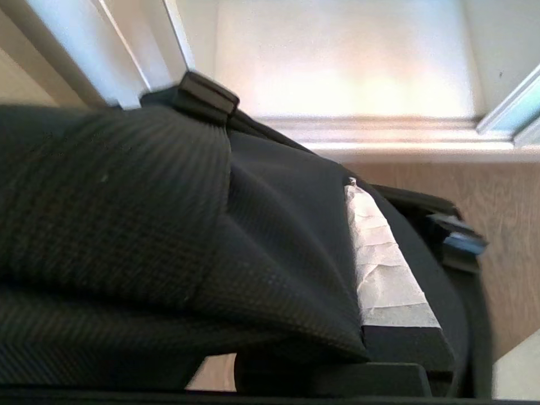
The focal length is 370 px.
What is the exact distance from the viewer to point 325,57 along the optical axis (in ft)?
3.467

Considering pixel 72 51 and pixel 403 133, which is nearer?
pixel 72 51

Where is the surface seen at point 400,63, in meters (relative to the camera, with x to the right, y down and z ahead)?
(0.385, -0.407, 1.047)

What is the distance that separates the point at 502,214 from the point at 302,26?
0.795 meters

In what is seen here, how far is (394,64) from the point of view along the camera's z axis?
3.433 ft

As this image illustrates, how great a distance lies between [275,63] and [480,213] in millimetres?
718

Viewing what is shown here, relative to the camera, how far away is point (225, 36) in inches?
42.60

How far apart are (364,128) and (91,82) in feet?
2.167

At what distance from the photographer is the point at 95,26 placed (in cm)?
53.8

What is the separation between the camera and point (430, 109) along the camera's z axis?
0.999 metres

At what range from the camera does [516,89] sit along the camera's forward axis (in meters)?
0.805

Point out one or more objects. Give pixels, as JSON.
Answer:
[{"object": "bag", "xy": [103, 225]}]

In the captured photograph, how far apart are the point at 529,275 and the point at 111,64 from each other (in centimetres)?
108.6

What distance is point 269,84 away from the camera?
103.1 centimetres

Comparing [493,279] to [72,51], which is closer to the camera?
[72,51]

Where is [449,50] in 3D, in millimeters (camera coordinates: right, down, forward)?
(540, -459, 1062)

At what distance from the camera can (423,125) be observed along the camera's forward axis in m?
0.990
